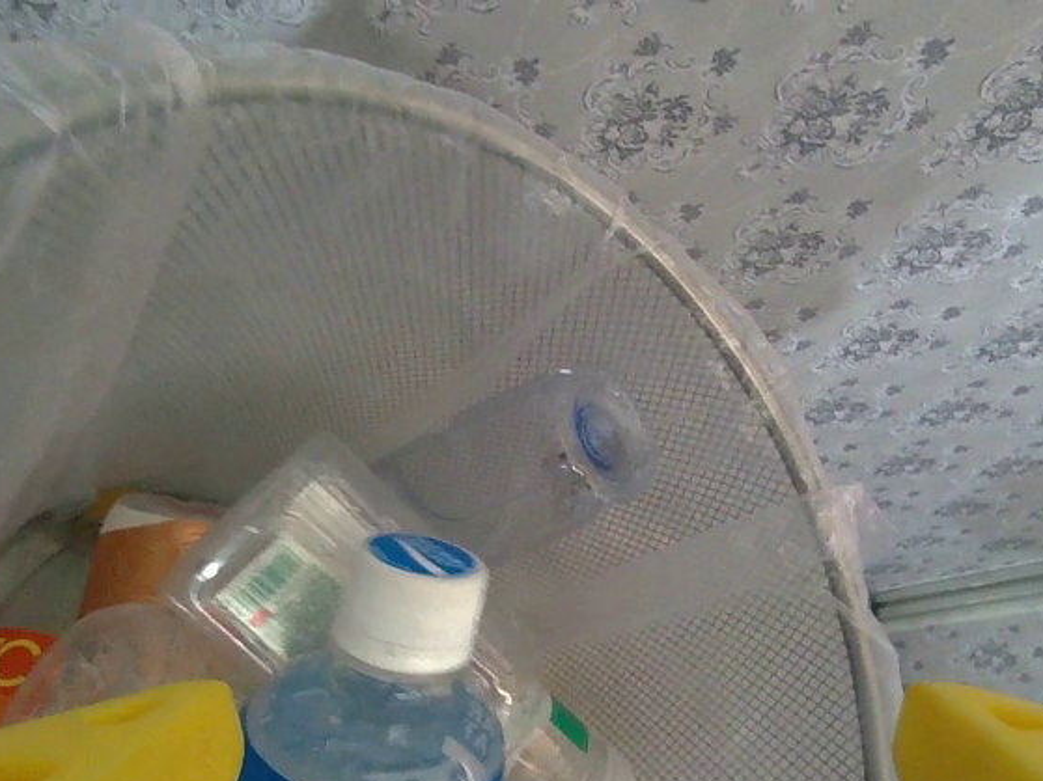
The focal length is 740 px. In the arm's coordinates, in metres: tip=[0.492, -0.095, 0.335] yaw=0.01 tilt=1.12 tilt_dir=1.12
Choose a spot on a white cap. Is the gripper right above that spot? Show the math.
White cap: at (411, 606)
Where the gripper would land: (299, 762)
Offset right in the image ≈ 0.012 m
Offset up in the image ≈ 0.031 m
Image right, in the arm's axes = (cos(yaw), sin(yaw)) = (cos(0.01), sin(0.01)) = (1.000, 0.010)
Image up, in the arm's axes = (-sin(yaw), cos(yaw)) = (-0.010, 1.000)
Move = offset right × image right + offset up × image up = 0.012 × (1.000, 0.010) + 0.031 × (-0.010, 1.000) = (0.012, 0.031) m
New position = tip + move = (0.492, -0.095) + (0.012, 0.031) = (0.504, -0.064) m
Length of the move = √(0.012² + 0.031²) = 0.033 m
Lined up (within 0.02 m)? 0.033 ≥ 0.02, so no
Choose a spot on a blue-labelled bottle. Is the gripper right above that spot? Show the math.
Blue-labelled bottle: at (374, 755)
Where the gripper would land: (299, 762)
Offset right in the image ≈ 0.012 m
Offset up in the image ≈ 0.002 m
Image right, in the arm's axes = (cos(yaw), sin(yaw)) = (cos(0.01), sin(0.01)) = (1.000, 0.010)
Image up, in the arm's axes = (-sin(yaw), cos(yaw)) = (-0.010, 1.000)
Move = offset right × image right + offset up × image up = 0.012 × (1.000, 0.010) + 0.002 × (-0.010, 1.000) = (0.012, 0.002) m
New position = tip + move = (0.492, -0.095) + (0.012, 0.002) = (0.504, -0.093) m
Length of the move = √(0.012² + 0.002²) = 0.012 m
Lined up (within 0.02 m)? 0.012 < 0.02, so yes
